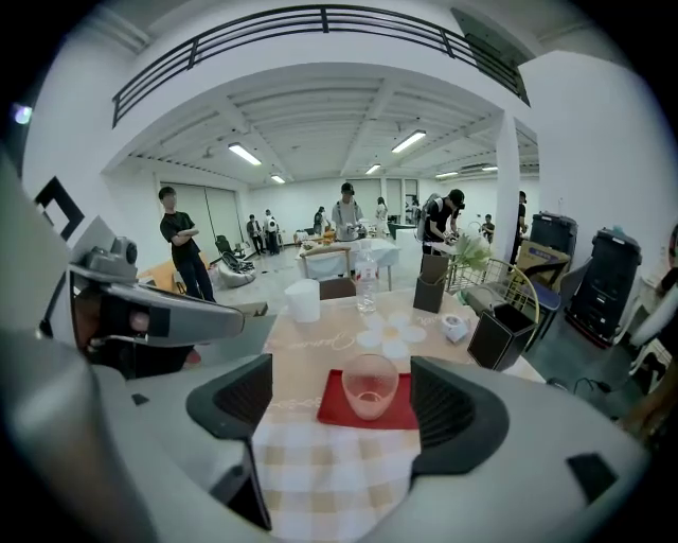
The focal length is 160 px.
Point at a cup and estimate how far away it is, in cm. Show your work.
Location: (302, 297)
Edge pixels: (286, 300), (319, 300)
Size in pixels = 319 − 286 = 33 px
True size ≈ 9.6 cm
Depth = focal length × true size / size in pixels = 160 × 9.6 / 33 = 46.5 cm
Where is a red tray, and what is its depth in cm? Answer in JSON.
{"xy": [335, 412], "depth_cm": 22.1}
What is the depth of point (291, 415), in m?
0.218
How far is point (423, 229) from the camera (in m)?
2.041
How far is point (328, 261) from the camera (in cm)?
195.8
